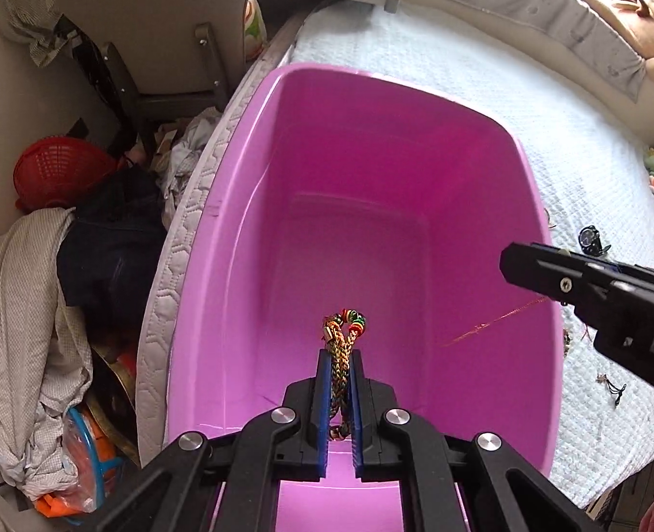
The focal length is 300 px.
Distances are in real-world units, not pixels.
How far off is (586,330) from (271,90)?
23.45 inches

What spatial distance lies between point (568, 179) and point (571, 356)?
417mm

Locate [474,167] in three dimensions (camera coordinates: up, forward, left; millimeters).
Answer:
(111, 288, -161)

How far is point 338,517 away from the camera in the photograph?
0.429 feet

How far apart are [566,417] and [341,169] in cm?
51.8

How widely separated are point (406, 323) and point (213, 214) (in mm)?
264

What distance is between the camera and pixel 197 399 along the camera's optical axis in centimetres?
13.3

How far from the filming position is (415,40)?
23.86 inches

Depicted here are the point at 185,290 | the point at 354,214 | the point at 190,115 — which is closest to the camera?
the point at 185,290

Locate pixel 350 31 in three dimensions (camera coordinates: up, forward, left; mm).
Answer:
(585, 567, -51)

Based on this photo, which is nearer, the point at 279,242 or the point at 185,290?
the point at 185,290

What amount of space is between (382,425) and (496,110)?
2.368 feet

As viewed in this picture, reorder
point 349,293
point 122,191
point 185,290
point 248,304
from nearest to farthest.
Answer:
point 185,290 < point 248,304 < point 349,293 < point 122,191

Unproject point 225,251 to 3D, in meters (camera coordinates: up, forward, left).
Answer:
(0.009, 0.176, 0.063)

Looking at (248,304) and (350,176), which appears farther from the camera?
(350,176)

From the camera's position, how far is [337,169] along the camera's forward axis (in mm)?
340

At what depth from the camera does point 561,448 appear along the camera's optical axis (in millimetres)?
299

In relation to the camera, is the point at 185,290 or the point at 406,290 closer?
the point at 185,290

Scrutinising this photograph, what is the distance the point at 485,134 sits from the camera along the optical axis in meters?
0.251

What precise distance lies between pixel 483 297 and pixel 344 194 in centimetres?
21.6

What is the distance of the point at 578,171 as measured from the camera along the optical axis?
526 mm

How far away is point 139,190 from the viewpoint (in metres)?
0.553

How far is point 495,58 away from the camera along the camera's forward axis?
2.179 feet
